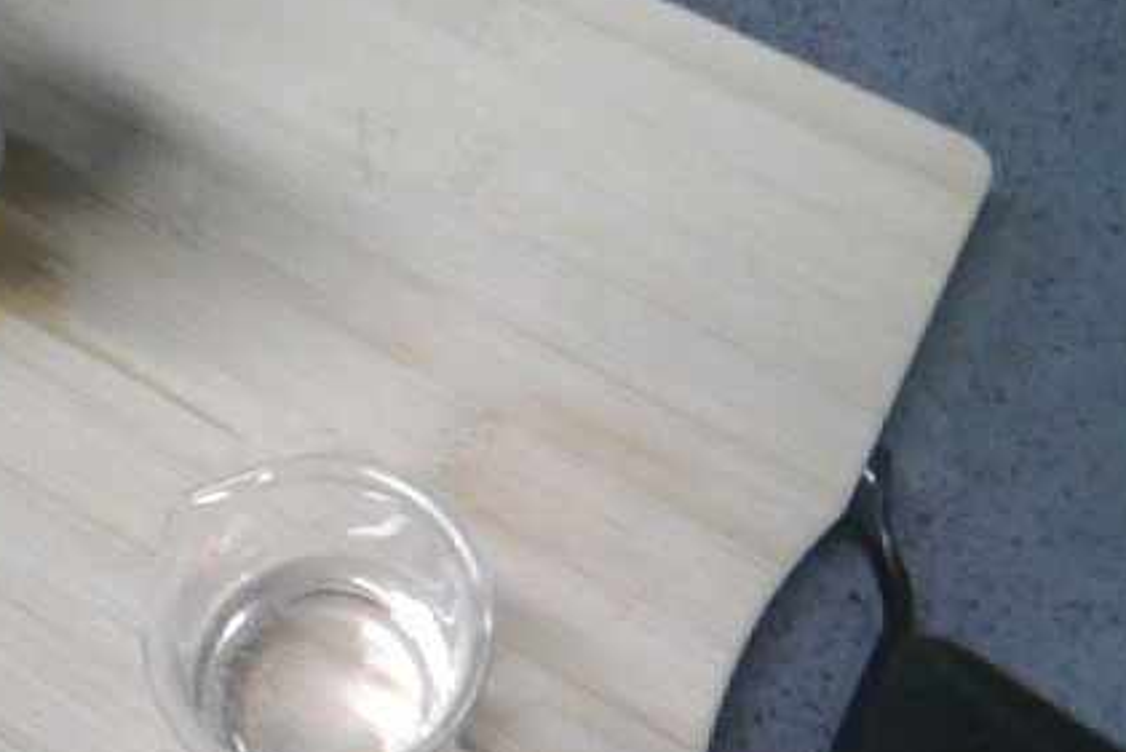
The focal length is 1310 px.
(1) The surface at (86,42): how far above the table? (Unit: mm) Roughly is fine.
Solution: About 0 mm.
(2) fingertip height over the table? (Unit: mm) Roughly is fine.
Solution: About 116 mm.
